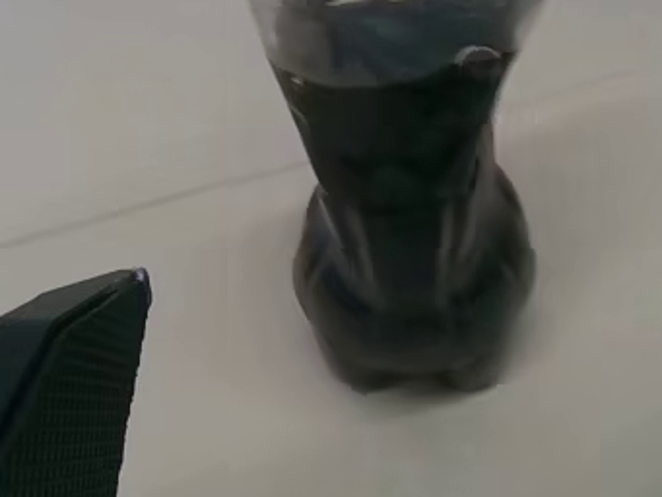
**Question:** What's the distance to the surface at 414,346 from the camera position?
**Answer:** 17.1 cm

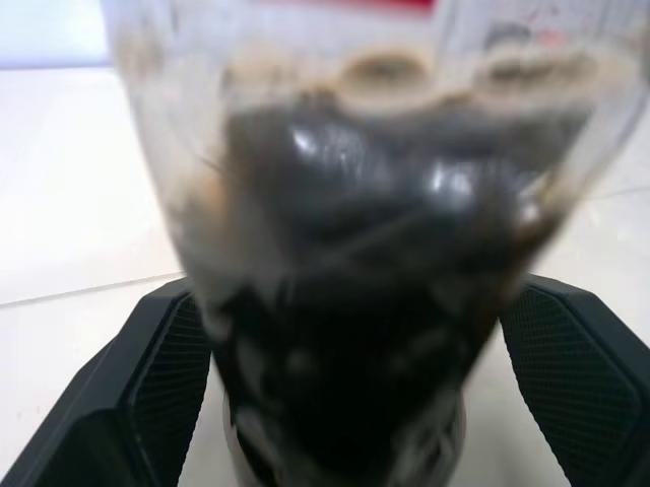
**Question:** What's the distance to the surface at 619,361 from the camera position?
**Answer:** 6.2 cm

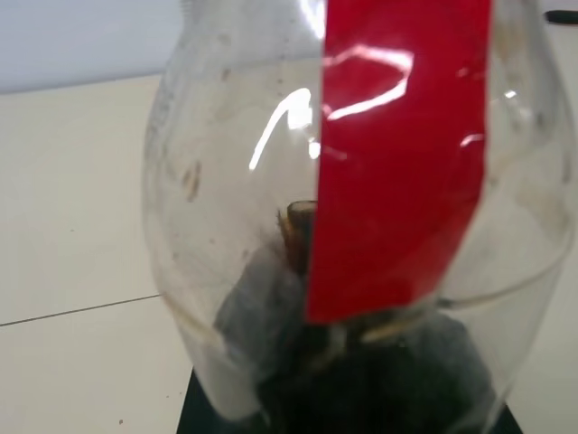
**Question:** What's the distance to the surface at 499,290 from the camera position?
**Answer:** 17.6 cm

